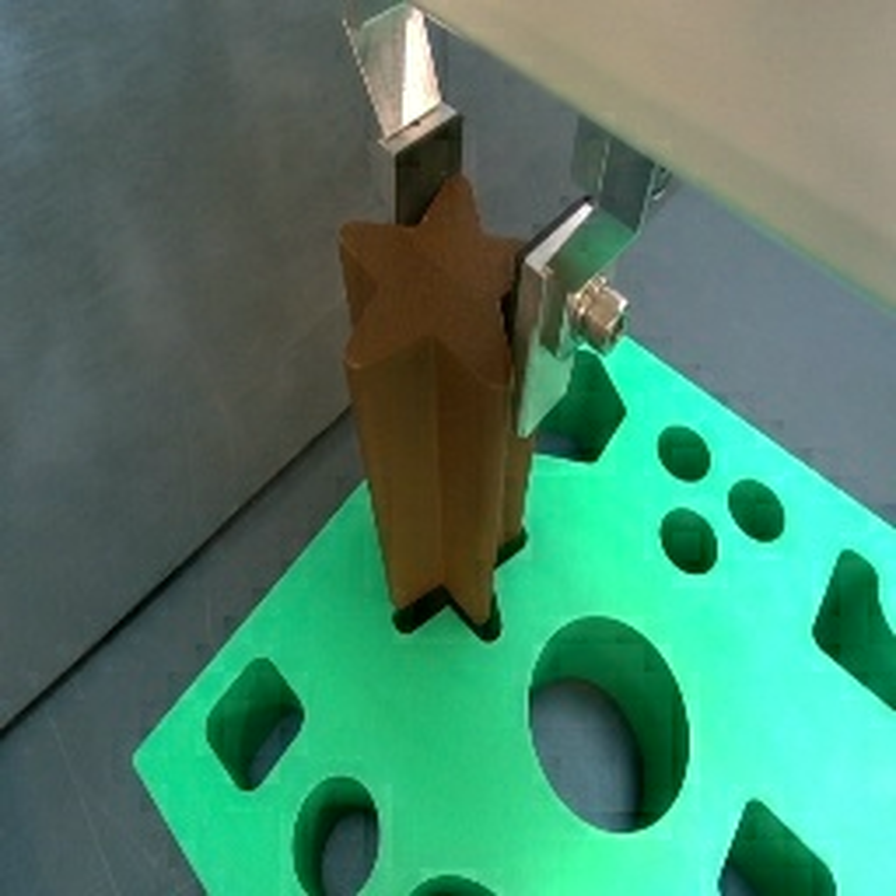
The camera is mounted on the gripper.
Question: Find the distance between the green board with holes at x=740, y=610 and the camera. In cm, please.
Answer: 19.8 centimeters

